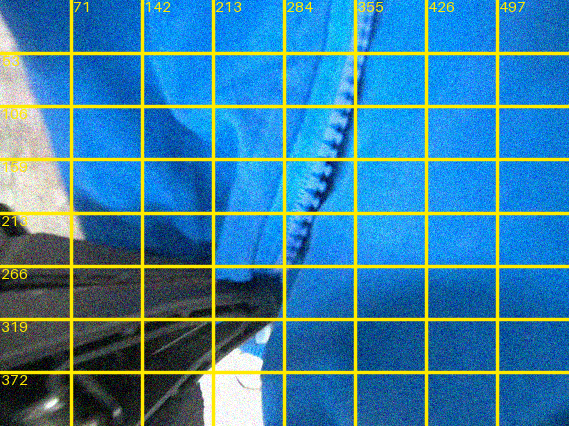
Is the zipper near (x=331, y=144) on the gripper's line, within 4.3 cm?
nope
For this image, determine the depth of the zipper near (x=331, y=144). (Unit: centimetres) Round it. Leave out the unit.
7
